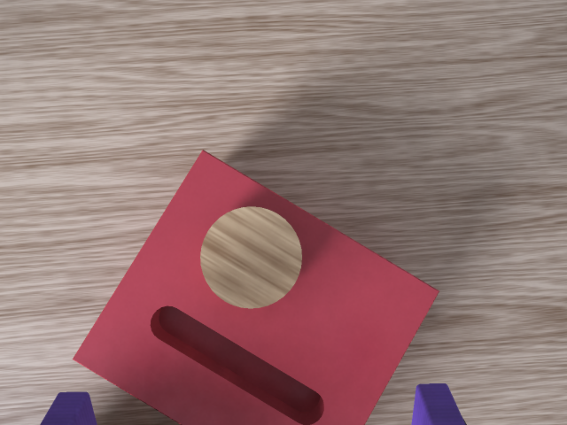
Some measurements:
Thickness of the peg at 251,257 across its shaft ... 1.5 inches
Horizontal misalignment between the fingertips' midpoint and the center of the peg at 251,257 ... 1.7 inches
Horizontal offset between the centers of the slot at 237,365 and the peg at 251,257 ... 1.7 inches
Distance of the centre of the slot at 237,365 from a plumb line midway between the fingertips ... 0.3 inches
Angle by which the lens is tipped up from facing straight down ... 4 degrees
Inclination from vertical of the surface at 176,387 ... 90 degrees
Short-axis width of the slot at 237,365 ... 0.5 inches
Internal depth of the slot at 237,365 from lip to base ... 0.5 inches
